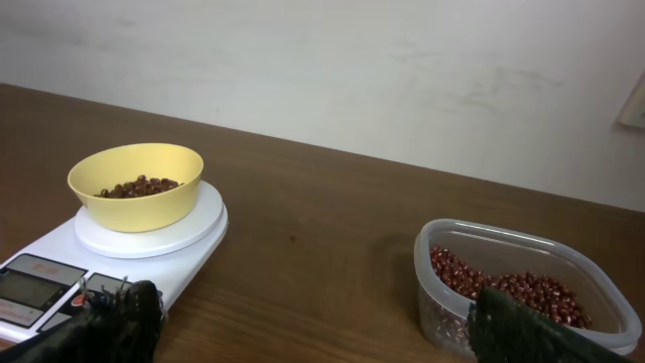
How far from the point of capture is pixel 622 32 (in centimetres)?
46.3

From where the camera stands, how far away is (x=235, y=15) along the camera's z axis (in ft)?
1.866

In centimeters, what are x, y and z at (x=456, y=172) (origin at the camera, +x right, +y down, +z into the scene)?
(25.2, -1.5, 60.4)

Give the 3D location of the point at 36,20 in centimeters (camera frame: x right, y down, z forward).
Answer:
(-57.1, -32.4, 65.5)

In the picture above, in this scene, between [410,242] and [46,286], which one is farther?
[410,242]

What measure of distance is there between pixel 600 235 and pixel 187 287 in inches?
22.05

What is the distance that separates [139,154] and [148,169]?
1.9 cm

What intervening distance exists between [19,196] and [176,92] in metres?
0.337

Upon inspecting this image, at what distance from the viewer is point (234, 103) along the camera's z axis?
0.643 m

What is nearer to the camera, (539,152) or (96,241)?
(96,241)

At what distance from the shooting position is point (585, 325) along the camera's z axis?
0.267m

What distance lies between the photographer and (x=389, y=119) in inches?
23.24

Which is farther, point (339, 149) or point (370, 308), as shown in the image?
point (339, 149)

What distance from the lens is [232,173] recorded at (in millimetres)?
509

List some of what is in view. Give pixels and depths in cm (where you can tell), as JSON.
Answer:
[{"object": "bowl", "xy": [141, 197]}, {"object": "bean tub", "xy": [443, 301], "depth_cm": 23.9}]

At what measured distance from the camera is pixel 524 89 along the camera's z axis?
521 mm

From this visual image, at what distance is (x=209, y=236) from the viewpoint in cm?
33.8

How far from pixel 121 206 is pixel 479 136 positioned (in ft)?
1.780
